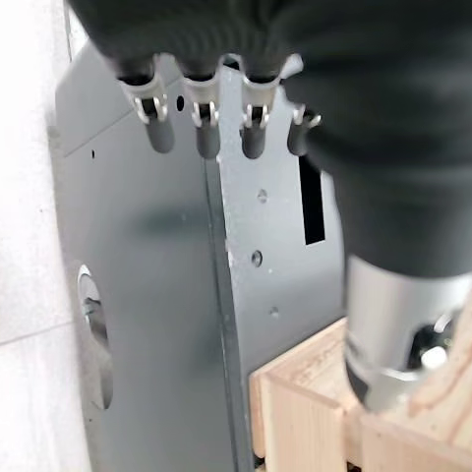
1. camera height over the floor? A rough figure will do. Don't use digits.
Fifty-six centimetres.
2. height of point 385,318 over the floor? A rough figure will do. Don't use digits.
Fifty-three centimetres.
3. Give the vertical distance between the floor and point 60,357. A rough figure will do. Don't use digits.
Zero centimetres.
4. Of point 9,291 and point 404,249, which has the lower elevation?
Point 9,291.
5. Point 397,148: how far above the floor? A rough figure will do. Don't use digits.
Fifty-four centimetres.
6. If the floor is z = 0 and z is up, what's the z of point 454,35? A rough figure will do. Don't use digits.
Fifty-five centimetres.
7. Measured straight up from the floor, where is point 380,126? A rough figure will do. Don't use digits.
Fifty-four centimetres.
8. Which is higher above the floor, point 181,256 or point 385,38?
Point 385,38.
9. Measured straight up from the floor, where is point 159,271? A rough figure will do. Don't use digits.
Thirty-two centimetres.
